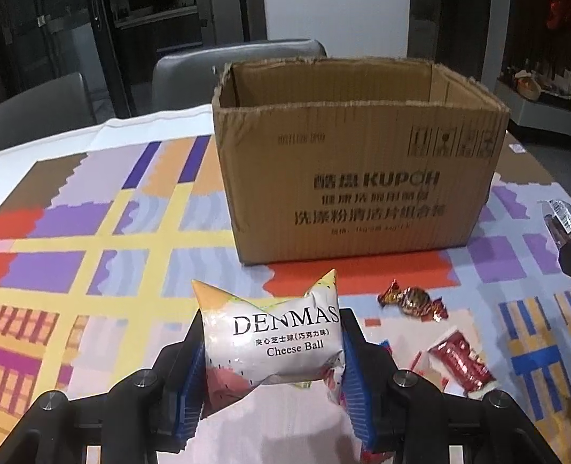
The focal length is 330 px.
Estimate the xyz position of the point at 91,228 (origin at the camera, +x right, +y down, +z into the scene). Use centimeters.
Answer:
(-24.5, -0.5, 36.4)

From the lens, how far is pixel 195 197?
39.3 cm

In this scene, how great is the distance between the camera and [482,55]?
206.8 cm

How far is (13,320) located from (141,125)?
45.2 cm

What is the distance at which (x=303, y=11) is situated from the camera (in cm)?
109.2

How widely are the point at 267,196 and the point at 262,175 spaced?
0.064 ft

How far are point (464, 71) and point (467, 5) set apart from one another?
649 mm

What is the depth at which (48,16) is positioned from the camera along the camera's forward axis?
40.81 inches

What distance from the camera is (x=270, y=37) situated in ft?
3.83

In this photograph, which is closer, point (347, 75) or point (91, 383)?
point (91, 383)

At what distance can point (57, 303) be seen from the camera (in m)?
0.28

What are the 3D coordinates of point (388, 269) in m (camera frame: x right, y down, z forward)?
(0.097, 0.035, 0.298)

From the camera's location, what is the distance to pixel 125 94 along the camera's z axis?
1.40m

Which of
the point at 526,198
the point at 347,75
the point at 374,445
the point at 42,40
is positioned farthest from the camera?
the point at 42,40

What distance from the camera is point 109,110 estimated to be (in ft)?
4.84

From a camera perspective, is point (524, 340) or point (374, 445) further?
point (524, 340)

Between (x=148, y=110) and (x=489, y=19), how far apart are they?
115.32 inches

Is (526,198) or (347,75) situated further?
(526,198)

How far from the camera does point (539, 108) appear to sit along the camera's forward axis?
1.64m

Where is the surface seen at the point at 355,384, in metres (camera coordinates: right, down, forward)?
(0.019, 0.041, 0.081)

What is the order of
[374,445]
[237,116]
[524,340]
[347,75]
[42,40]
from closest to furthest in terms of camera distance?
[374,445] → [237,116] → [524,340] → [347,75] → [42,40]

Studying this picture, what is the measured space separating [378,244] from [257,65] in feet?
0.72

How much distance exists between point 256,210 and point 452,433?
21.7 cm
